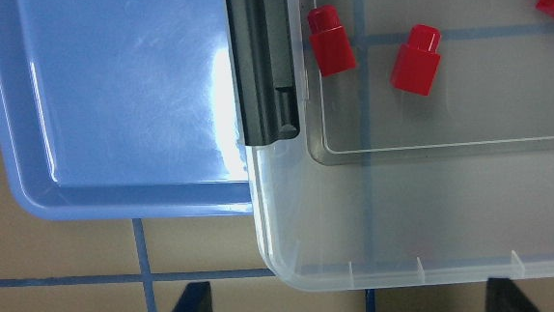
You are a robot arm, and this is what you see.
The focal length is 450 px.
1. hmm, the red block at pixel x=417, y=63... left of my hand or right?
Right.
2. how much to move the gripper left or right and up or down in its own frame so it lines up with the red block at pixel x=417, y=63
Right by 7.5 cm and up by 8.7 cm.
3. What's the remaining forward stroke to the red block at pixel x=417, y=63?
Roughly 22.9 cm.
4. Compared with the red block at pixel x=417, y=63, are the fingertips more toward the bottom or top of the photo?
Bottom.
